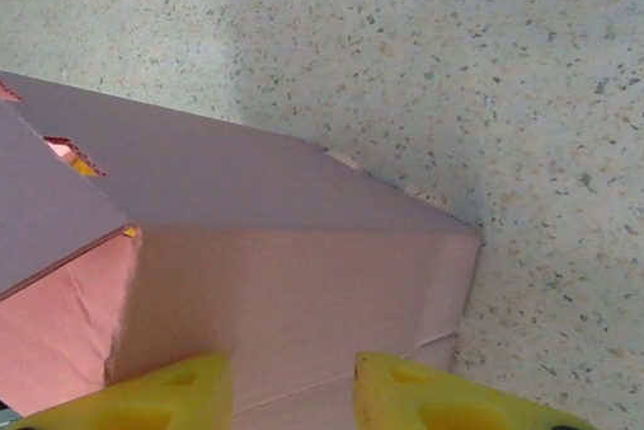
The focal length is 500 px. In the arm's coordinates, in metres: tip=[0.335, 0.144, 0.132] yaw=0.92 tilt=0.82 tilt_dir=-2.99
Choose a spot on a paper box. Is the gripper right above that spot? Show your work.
Paper box: pixel (83, 238)
Spot straight below the gripper: (488, 299)
Gap right in the picture ≈ -0.014 m
Gap up in the picture ≈ 0.026 m
Picture right, in the arm's axes = (cos(yaw), sin(yaw)) = (cos(0.92), sin(0.92)) = (0.606, 0.796)
Picture up, in the arm's axes = (-sin(yaw), cos(yaw)) = (-0.796, 0.606)
Move = gap right × picture right + gap up × picture up = -0.014 × (0.606, 0.796) + 0.026 × (-0.796, 0.606) = (-0.029, 0.005) m
Target = tip + move = (0.335, 0.144) + (-0.029, 0.005) = (0.306, 0.149) m
Length of the move = √((-0.029)² + 0.005²) = 0.029 m
Lined up (within 0.02 m)? 0.029 ≥ 0.02, so no
